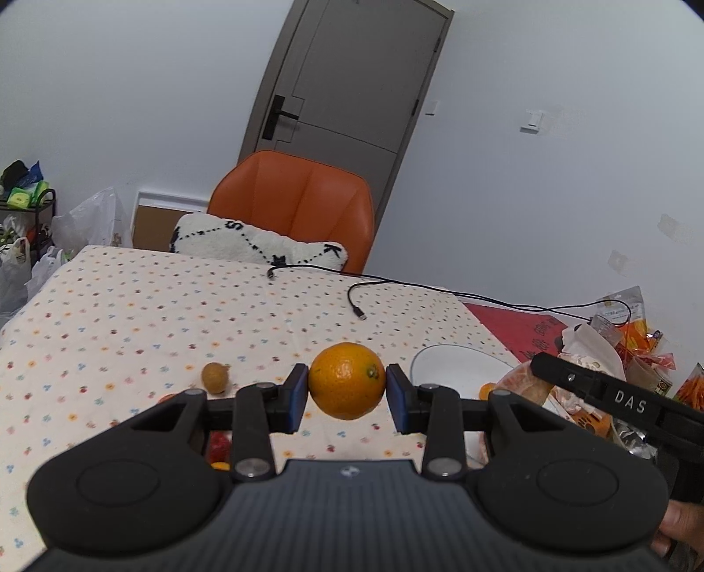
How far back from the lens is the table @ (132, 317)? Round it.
Around 30 centimetres

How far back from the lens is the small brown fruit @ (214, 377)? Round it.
Around 25 centimetres

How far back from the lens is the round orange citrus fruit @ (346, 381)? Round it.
Around 14 centimetres

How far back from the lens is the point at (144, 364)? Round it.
Around 25 centimetres

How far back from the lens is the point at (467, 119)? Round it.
Around 131 centimetres

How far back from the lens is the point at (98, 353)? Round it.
Around 24 centimetres

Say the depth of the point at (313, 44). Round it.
Around 128 centimetres

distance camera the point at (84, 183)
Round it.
Around 119 centimetres

